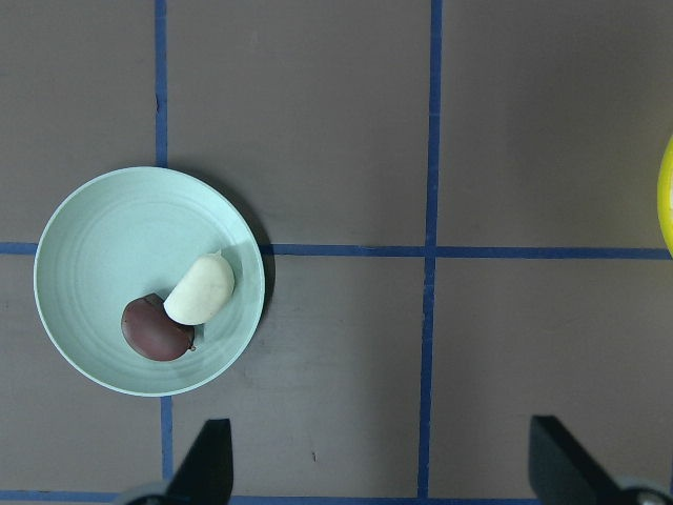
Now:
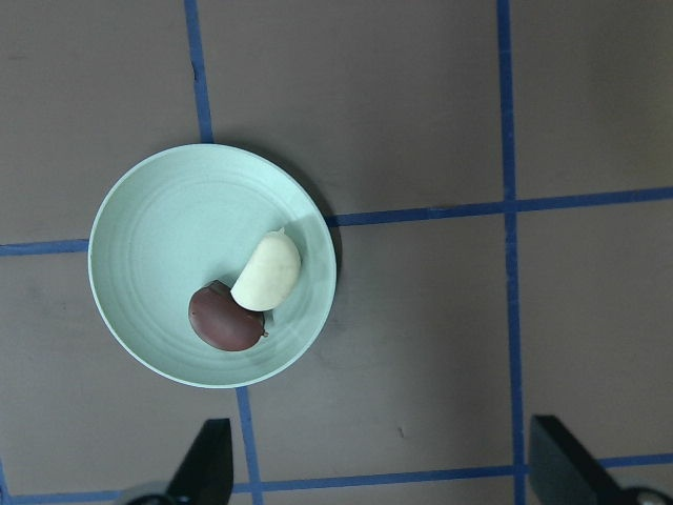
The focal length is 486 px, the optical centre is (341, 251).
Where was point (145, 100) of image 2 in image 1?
[109, 123]
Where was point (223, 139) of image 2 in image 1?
[176, 165]
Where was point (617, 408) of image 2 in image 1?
[518, 450]
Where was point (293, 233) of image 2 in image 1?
[231, 256]
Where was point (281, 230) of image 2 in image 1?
[218, 253]
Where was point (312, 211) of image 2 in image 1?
[249, 238]
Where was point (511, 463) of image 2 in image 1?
[416, 496]
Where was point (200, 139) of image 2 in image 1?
[155, 163]
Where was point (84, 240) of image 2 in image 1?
[34, 244]
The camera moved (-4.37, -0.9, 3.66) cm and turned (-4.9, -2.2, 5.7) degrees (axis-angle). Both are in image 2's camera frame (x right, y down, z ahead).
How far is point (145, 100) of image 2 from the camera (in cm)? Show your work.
In image 1: (109, 123)
Lens distortion: small
With the camera's turn undone = (109, 123) rotated by (4.9, 2.2, -5.7) degrees = (113, 103)
Disparity in x = 113 − 145 = -32 px
Pixels from centre = 113 − 341 = -228 px
Depth = (focal length × move right − pixels from centre × move ahead) / disparity = (486 × (-4.37) − (-228) × 3.66) / (-32) = (-2123.82 − (-834.48)) / (-32) = -1289.34 / (-32) = 40.3 cm
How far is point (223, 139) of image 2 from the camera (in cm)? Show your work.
In image 1: (176, 165)
Lens distortion: small
With the camera's turn undone = (176, 165) rotated by (4.9, 2.2, -5.7) degrees = (184, 139)
Disparity in x = 184 − 223 = -39 px
Pixels from centre = 184 − 341 = -157 px
Depth = (focal length × move right − pixels from centre × move ahead) / disparity = (486 × (-4.37) − (-157) × 3.66) / (-39) = (-2123.82 − (-574.62)) / (-39) = -1549.2 / (-39) = 39.7 cm
